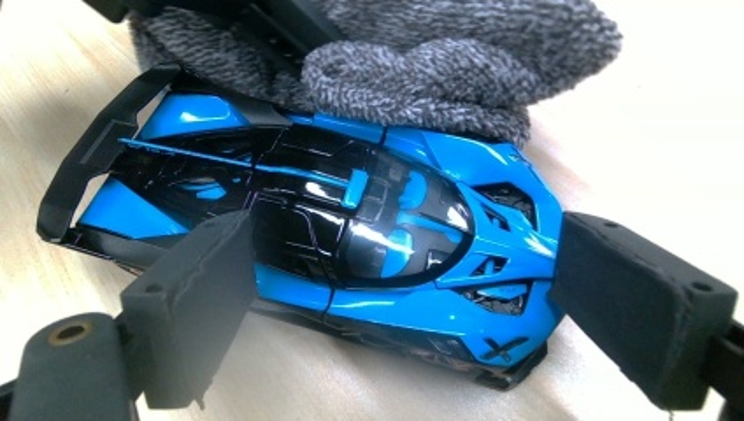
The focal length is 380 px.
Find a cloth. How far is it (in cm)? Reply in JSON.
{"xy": [443, 65], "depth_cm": 10.4}
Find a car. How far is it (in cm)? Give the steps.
Location: (406, 214)
Edges: (284, 312), (347, 120)
Span in the image = √((347 − 284)² + (312 − 120)²) = 202 px
Real span ≈ 5.7 cm
Depth = focal length × real span / span in the image = 380 × 5.7 / 202 = 10.7 cm
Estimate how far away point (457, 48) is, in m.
0.10
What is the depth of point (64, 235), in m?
0.10
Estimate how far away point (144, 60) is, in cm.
13.4
